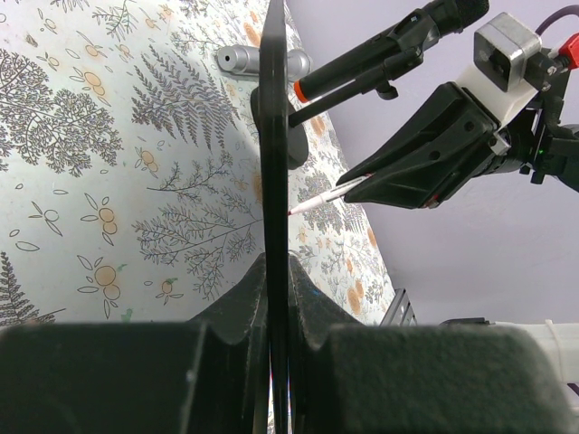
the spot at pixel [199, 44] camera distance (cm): 36.9
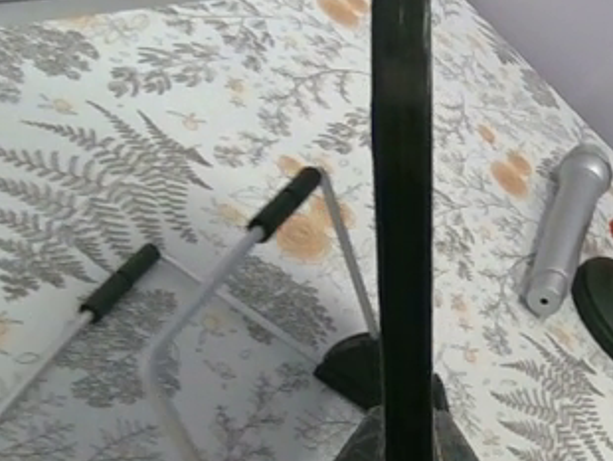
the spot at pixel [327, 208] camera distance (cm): 49.2
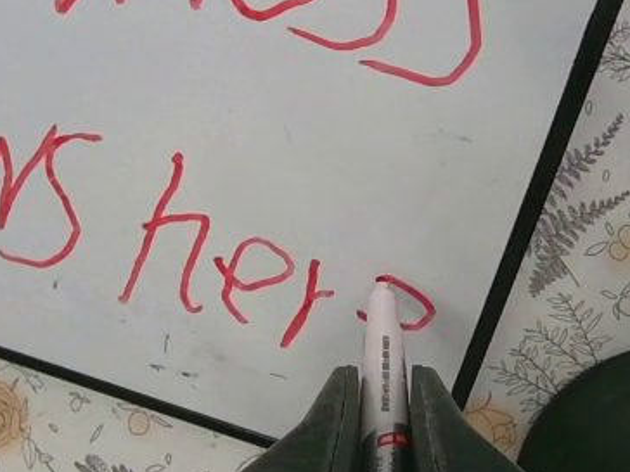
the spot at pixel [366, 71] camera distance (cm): 17.7
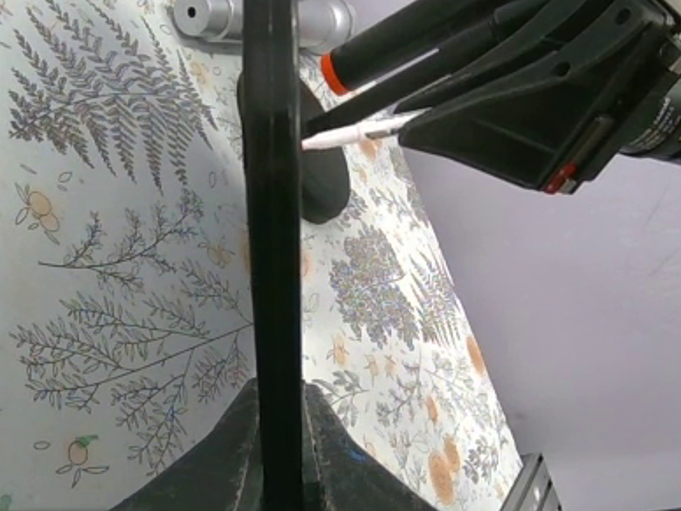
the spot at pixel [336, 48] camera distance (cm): 51.3
